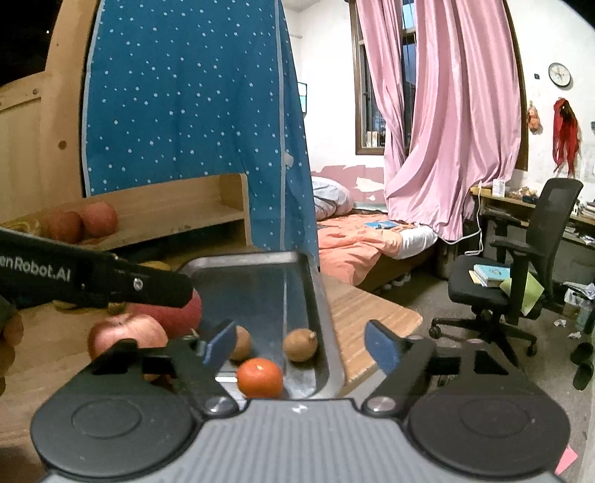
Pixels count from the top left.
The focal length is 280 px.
How far does the office chair @ x=521, y=260 sit from the spot at pixel x=460, y=122? Report lengths in centimetres. Answer: 143.1
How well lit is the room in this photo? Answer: Fairly evenly lit
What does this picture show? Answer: A robot gripper is in front of a wooden table with fruit and a metal tray on it, in a lived-in bedroom.
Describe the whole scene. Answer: A dark gripper reaches toward a wooden table holding a metal tray and several pieces of fruit, with a blue dotted curtain hanging behind it. Further back are a bed with orange bedding and a window with pink curtains. On the right, a black office chair with some items on its seat stands near a cluttered desk.
Find the real distance, not the image one, between the spot at pixel x=285, y=281 and the metal tray @ x=320, y=297. Report lengths in centimetres. Answer: 8.4
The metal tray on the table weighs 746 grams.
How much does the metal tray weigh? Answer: 746 grams
How far do you reckon the spot at pixel x=247, y=232 is from the spot at pixel x=325, y=53? Report lengths in centimetres. Answer: 314.8
